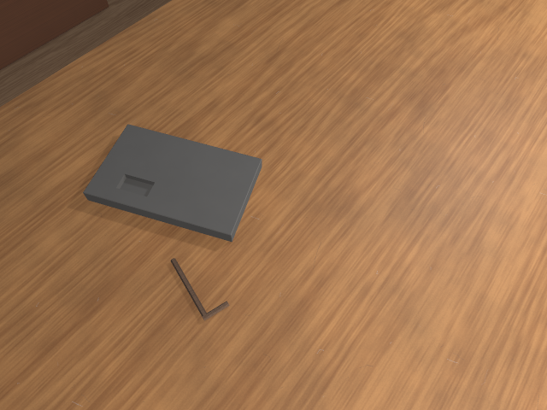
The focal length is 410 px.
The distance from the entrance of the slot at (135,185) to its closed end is 0.5 centimeters.
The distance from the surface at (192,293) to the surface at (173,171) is 10.2 centimeters.
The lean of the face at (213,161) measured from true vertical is 90 deg.
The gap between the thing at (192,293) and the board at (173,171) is 2.6 centimeters.
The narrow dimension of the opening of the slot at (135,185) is 1.4 centimeters.
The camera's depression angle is 59 deg.
